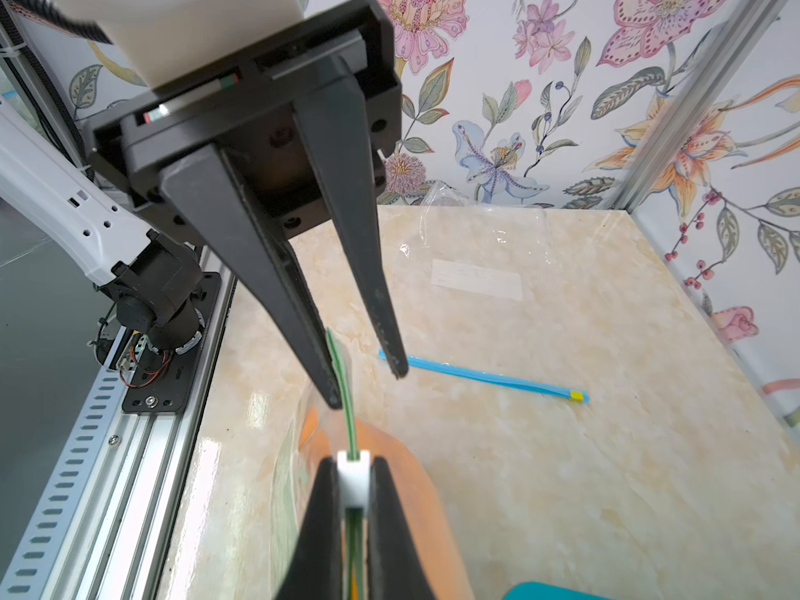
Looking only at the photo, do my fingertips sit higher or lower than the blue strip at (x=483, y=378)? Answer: lower
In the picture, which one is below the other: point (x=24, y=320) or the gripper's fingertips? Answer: the gripper's fingertips
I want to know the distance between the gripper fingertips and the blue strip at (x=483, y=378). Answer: 0.394 metres
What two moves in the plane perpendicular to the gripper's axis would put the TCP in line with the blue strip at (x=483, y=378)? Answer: right by 0.150 metres, down by 0.218 metres
